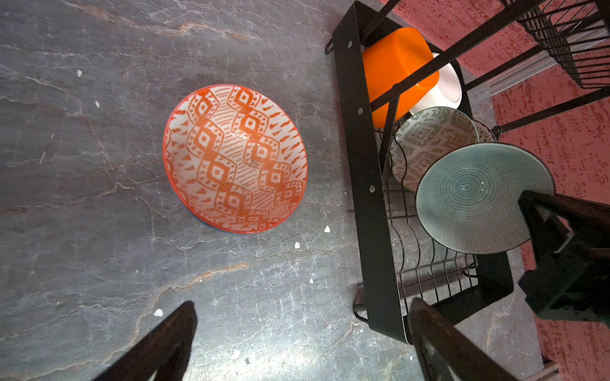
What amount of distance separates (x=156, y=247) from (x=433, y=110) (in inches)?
14.83

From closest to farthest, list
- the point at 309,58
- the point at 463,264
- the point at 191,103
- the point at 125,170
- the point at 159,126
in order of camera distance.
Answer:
the point at 191,103, the point at 125,170, the point at 159,126, the point at 309,58, the point at 463,264

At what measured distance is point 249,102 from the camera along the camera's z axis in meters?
0.20

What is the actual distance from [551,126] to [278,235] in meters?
0.81

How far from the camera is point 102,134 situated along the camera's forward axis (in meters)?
0.19

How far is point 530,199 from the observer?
0.678 ft

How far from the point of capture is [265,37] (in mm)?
299

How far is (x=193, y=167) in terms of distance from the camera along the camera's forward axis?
0.19 m

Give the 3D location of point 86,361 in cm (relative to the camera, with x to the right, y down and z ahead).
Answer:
(-16.0, 12.0, 15.9)

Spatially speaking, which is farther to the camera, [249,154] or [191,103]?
[249,154]

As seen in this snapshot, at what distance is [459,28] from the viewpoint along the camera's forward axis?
0.54m

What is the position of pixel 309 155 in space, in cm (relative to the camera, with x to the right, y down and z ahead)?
(1.0, -4.3, 29.4)

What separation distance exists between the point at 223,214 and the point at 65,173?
0.13 m

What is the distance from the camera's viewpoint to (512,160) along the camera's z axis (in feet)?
0.67

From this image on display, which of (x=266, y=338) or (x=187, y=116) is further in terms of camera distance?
(x=266, y=338)

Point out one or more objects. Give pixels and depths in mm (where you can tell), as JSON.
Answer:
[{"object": "pale grey-green bowl", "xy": [475, 197], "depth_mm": 249}, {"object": "black wire dish rack", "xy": [366, 165]}]

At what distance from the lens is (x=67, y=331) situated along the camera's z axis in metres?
0.16

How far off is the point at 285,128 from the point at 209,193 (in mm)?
91
